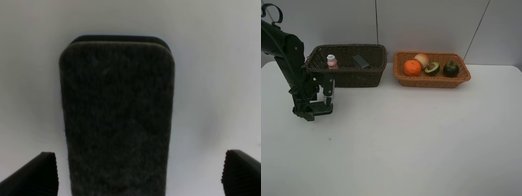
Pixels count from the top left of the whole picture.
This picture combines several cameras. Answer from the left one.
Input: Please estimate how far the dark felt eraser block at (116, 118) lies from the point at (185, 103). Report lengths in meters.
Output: 0.033m.
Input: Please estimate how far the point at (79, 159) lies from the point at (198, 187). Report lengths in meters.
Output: 0.065m.
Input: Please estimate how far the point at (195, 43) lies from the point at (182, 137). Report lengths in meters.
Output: 0.046m.
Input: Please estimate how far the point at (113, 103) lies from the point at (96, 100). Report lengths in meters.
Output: 0.007m.
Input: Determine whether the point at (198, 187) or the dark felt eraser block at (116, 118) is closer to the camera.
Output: The dark felt eraser block at (116, 118).
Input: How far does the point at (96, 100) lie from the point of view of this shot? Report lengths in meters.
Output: 0.104m.
